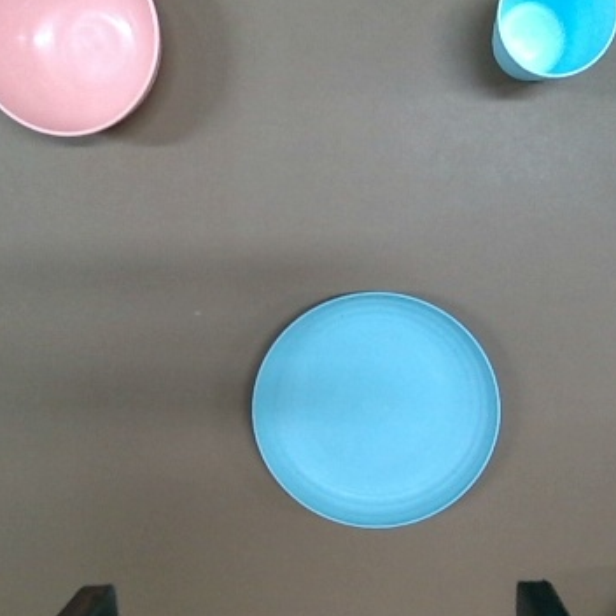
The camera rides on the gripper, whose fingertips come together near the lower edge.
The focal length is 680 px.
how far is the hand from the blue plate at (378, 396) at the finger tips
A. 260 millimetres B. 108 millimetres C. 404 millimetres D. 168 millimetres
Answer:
C
